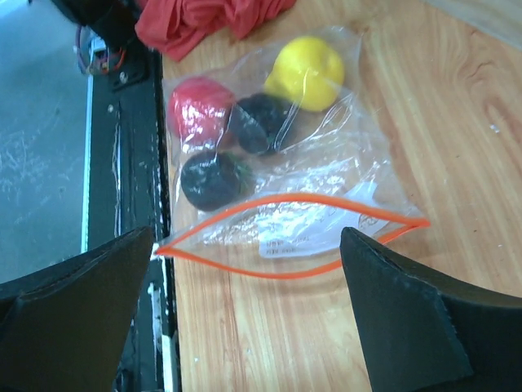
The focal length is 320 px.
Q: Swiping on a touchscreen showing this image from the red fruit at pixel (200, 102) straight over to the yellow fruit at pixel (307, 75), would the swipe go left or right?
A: right
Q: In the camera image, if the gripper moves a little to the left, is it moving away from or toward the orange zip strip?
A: away from
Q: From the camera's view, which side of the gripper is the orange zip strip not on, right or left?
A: left
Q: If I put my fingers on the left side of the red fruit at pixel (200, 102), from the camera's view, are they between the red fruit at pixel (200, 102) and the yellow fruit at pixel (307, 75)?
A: no
